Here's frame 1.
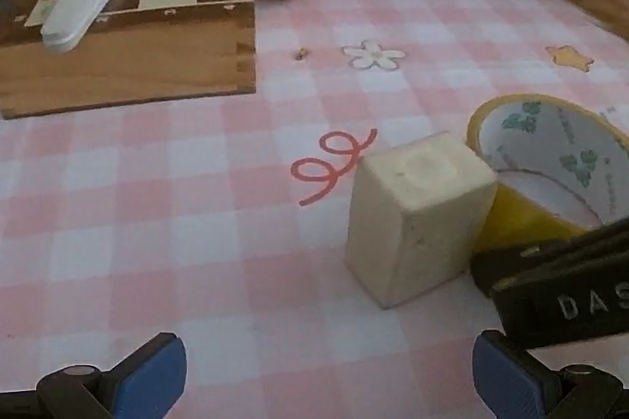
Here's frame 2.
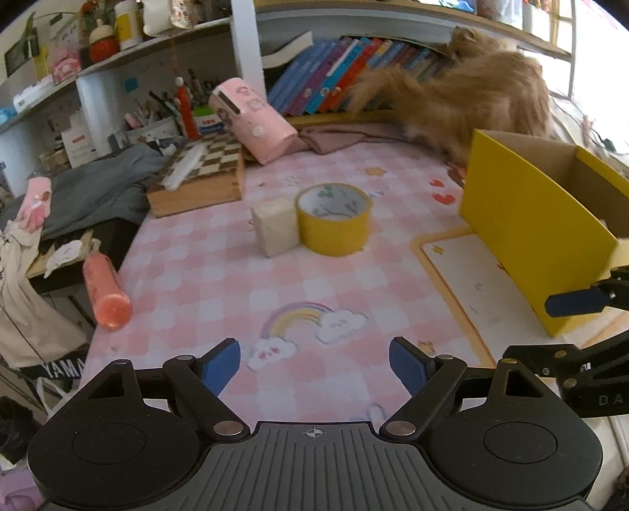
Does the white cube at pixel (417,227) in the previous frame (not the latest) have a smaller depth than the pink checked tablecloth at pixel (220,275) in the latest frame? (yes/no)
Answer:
Yes.
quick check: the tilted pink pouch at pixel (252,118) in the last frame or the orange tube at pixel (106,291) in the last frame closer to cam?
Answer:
The orange tube.
